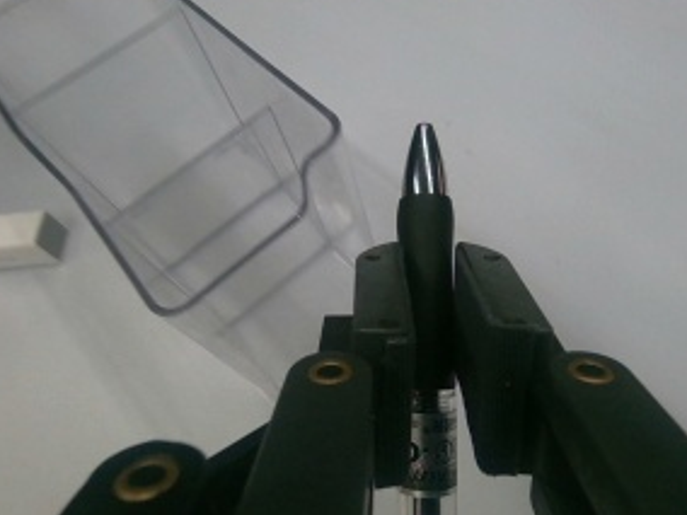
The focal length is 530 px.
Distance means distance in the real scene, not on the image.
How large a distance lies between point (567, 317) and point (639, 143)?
0.292 feet

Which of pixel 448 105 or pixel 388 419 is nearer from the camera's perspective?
pixel 388 419

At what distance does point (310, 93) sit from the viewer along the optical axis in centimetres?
27.3

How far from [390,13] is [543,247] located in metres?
0.166

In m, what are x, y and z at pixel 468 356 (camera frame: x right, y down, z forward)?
(0.020, 0.016, 0.085)

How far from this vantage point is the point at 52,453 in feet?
0.669

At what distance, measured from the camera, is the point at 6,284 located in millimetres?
248

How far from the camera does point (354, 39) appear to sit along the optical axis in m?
0.285

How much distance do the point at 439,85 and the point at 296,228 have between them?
163 millimetres

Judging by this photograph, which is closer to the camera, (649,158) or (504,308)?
(504,308)

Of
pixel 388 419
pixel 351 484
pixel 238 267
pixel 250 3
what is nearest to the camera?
pixel 351 484

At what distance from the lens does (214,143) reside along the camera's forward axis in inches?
10.47

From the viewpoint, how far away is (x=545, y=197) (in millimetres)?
216

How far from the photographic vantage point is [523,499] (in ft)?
0.545

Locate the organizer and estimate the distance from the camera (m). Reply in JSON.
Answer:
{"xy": [160, 146], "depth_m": 0.259}

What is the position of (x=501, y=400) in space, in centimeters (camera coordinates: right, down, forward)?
(2.3, 2.0, 7.4)

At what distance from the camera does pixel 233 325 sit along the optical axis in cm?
13.6

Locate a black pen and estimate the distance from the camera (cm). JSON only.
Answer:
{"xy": [426, 223], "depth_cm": 10.4}

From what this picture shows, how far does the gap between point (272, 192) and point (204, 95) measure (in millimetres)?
64
